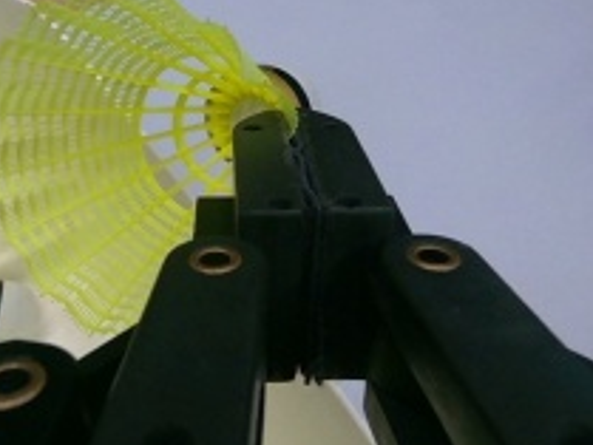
please estimate depth for point column 458, row 259
a: 0.081 m b: 0.038 m
Answer: a: 0.081 m
please estimate depth for point column 404, row 46
a: 0.462 m b: 1.373 m c: 0.797 m d: 2.367 m
Answer: a: 0.462 m
please estimate depth for point column 472, row 239
a: 0.389 m b: 0.251 m c: 0.603 m d: 0.162 m
Answer: a: 0.389 m
please estimate depth for point column 364, row 103
a: 0.904 m b: 0.200 m c: 0.425 m d: 1.922 m
Answer: c: 0.425 m
please estimate depth for point column 475, row 228
a: 0.395 m b: 0.272 m
Answer: a: 0.395 m
please estimate depth for point column 466, row 299
a: 0.531 m b: 0.141 m c: 0.073 m d: 0.274 m
Answer: c: 0.073 m
